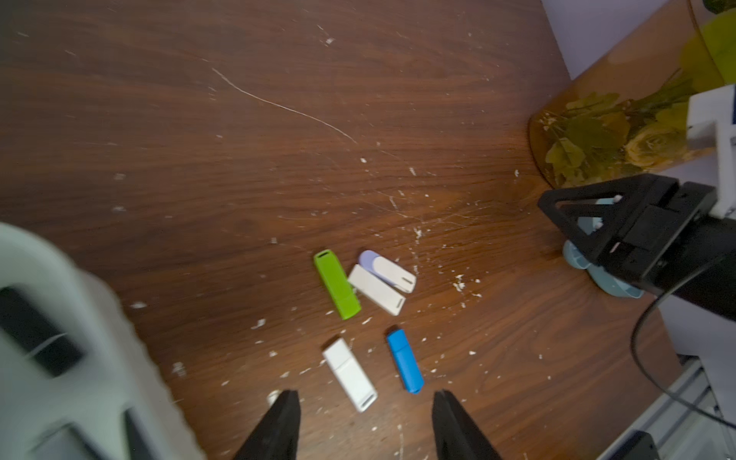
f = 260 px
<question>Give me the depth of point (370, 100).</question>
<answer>11.7 inches</answer>
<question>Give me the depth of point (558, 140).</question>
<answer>14.3 inches</answer>
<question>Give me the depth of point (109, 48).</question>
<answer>8.2 inches</answer>
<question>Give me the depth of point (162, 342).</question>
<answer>7.1 inches</answer>
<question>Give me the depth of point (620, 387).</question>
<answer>13.9 inches</answer>
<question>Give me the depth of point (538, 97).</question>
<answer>17.0 inches</answer>
